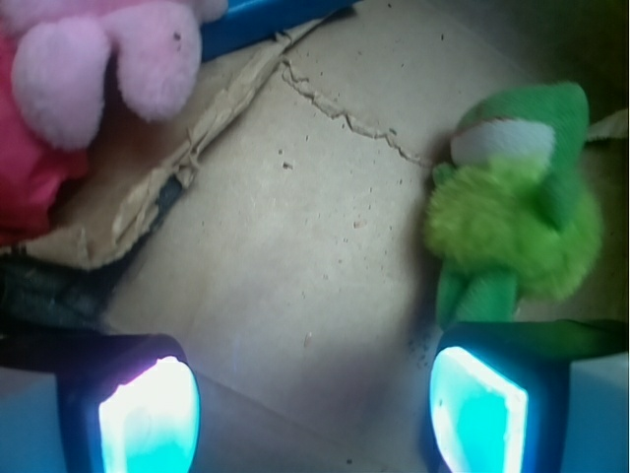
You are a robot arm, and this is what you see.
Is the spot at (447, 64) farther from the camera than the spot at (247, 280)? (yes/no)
Yes.

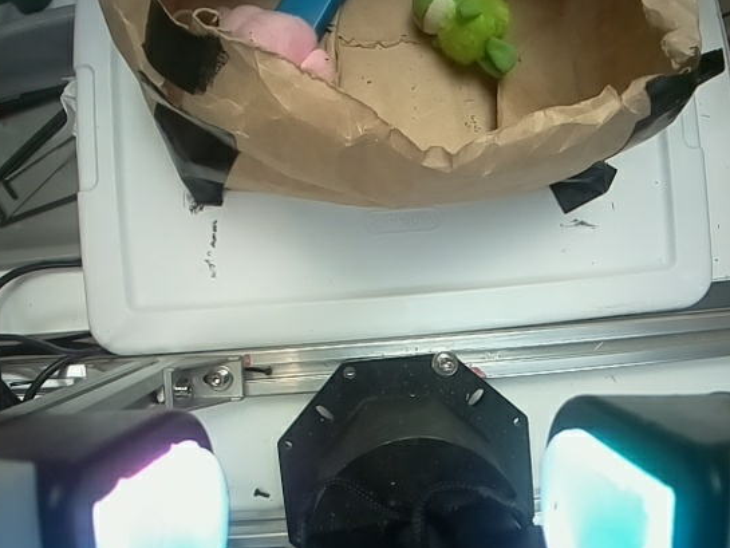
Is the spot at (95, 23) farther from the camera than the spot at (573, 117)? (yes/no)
Yes.

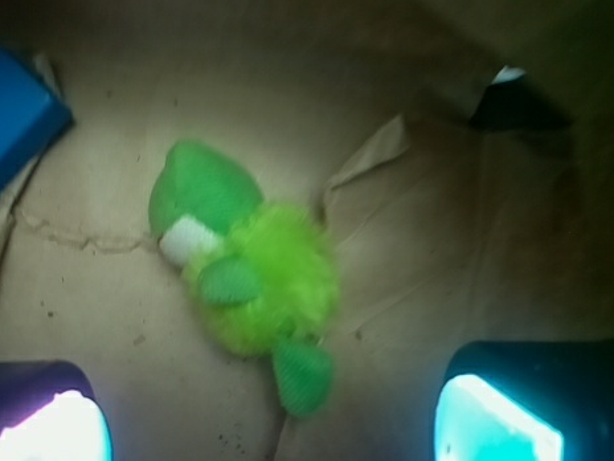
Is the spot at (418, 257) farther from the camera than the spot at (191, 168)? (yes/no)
Yes.

